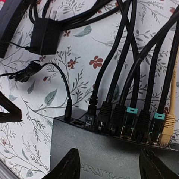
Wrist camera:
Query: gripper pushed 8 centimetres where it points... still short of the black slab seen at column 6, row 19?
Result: Yes
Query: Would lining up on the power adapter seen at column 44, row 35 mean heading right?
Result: No
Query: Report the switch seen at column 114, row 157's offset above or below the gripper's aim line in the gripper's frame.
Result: 3.1 centimetres down
